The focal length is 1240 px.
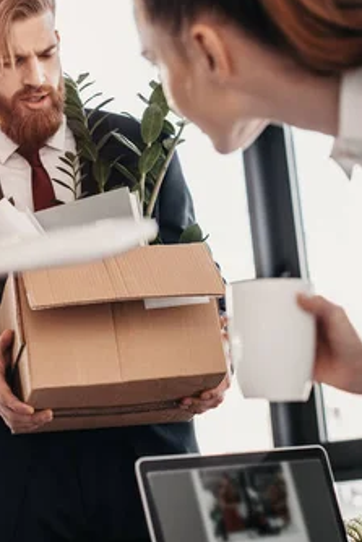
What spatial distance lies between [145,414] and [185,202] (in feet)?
1.48

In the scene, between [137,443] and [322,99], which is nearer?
[322,99]

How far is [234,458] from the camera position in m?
1.47

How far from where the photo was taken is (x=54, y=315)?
5.89ft

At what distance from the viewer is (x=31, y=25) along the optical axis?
2.22 meters

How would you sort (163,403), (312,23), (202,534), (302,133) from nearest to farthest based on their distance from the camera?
(312,23)
(202,534)
(163,403)
(302,133)

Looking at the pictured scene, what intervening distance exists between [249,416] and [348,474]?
0.37 m

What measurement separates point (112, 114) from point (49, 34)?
0.18 m

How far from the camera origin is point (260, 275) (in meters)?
3.60

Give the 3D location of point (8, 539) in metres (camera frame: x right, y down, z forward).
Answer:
(-0.28, 0.44, 2.01)

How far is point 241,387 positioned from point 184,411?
0.69m

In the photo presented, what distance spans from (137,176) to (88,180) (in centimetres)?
10

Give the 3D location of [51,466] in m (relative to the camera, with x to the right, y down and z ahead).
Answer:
(-0.21, 0.32, 2.03)

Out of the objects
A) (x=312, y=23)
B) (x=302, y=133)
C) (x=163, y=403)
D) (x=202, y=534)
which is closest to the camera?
(x=312, y=23)

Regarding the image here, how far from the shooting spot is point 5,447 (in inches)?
81.3

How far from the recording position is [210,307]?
6.12ft

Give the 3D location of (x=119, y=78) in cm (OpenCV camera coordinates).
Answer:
(-19, -60, 388)

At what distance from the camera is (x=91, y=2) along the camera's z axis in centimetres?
399

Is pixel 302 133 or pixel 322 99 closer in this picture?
pixel 322 99

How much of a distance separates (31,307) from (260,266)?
1.91 metres

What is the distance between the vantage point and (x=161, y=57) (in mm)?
1234

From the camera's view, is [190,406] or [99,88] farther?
[99,88]

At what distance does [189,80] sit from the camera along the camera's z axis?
1224mm
